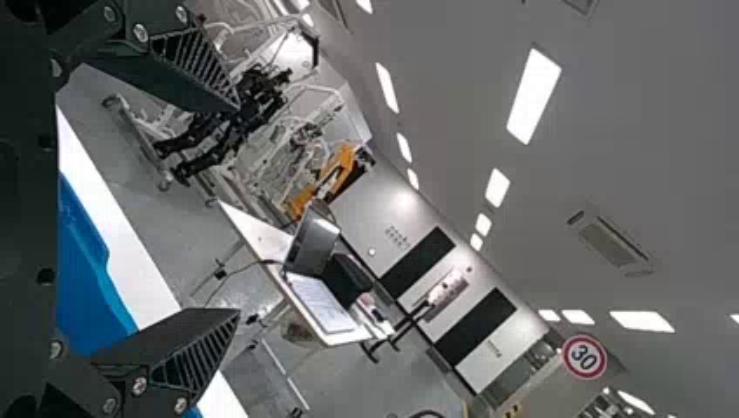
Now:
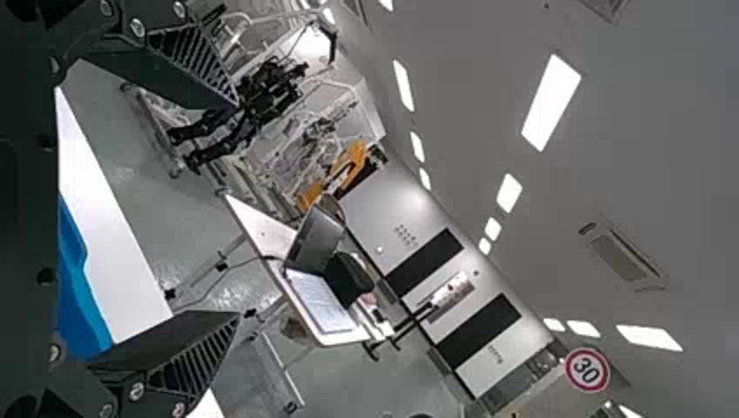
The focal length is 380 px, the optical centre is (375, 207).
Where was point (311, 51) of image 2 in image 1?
[294, 57]
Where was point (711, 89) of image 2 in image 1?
[686, 75]
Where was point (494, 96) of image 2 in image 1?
[477, 93]
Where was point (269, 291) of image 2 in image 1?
[265, 299]
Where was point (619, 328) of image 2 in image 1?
[613, 314]
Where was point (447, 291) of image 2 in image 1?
[441, 289]
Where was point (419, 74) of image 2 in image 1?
[403, 75]
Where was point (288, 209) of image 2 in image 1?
[279, 216]
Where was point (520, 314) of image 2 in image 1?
[515, 307]
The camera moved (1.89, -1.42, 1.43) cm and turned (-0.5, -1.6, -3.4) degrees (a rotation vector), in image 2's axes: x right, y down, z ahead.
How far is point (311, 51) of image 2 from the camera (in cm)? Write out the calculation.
In image 1: (294, 57)
Lens distortion: small
Corrected for the turn = (294, 57) rotated by (0.5, 1.6, 3.4) degrees = (314, 50)
Parallax in x = 314 - 311 = 3 px, too small to triangulate
Estimated depth ~ 487.8 cm
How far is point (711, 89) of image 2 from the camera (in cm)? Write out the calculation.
In image 1: (686, 75)
Lens distortion: small
Corrected for the turn = (686, 75) rotated by (0.5, 1.6, 3.4) degrees = (713, 88)
Parallax in x = 713 - 711 = 2 px, too small to triangulate
Estimated depth ~ 191.2 cm
